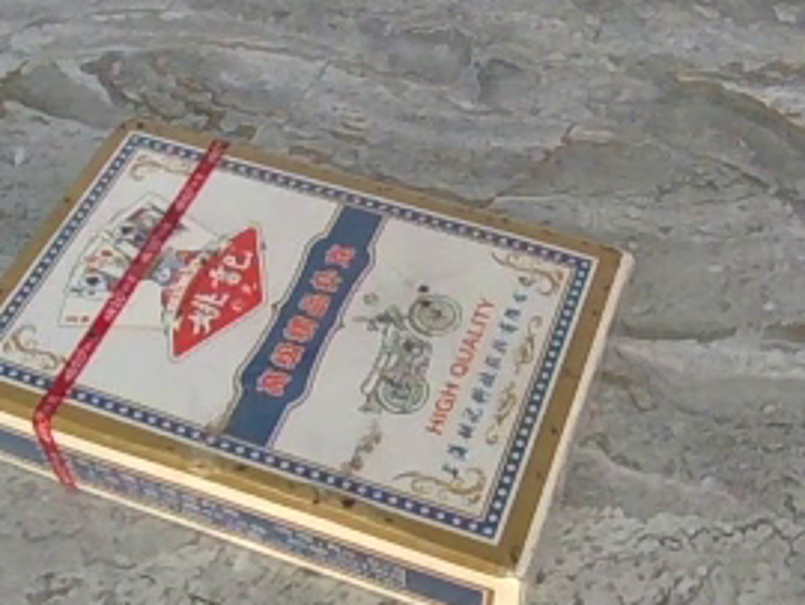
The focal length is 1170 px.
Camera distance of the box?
roughly 0.166 metres
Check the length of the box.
roughly 0.088 metres
